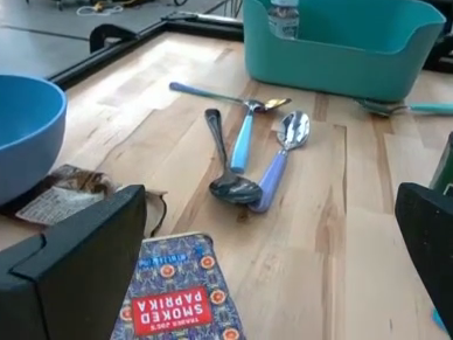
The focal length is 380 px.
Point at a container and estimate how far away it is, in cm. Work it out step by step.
Pixel: (355, 57)
Opposite edges: (244, 26), (427, 54)
Size in pixels = sqrt((427 - 244)^2 + (54 - 26)^2) = 185 px
Physical size: about 23.3 cm
Distance from the camera = focal length * physical size / size in pixels = 380 * 23.3 / 185 = 47.9 cm
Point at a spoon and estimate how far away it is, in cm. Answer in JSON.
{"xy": [232, 188], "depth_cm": 31.6}
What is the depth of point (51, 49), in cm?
332.0
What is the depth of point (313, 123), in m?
0.466
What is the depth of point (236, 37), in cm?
75.1
